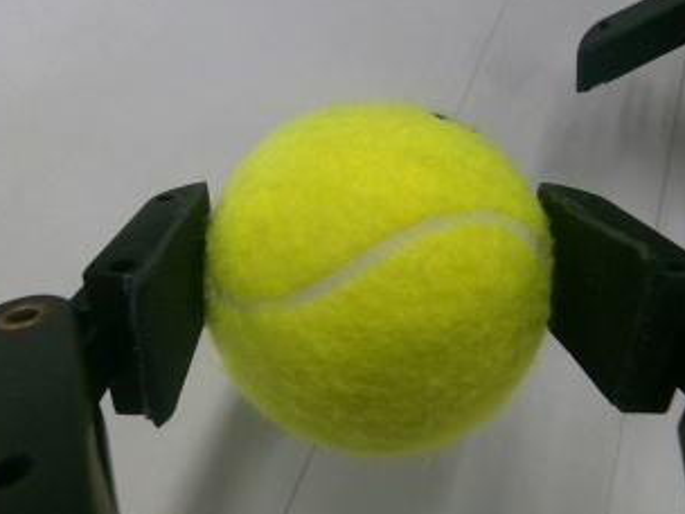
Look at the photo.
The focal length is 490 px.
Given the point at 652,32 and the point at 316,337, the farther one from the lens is the point at 652,32.
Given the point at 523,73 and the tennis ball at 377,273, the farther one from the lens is the point at 523,73.
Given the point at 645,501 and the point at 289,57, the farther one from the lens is the point at 289,57.
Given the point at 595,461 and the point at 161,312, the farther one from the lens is the point at 595,461.
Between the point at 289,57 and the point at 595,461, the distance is 7.4 in.
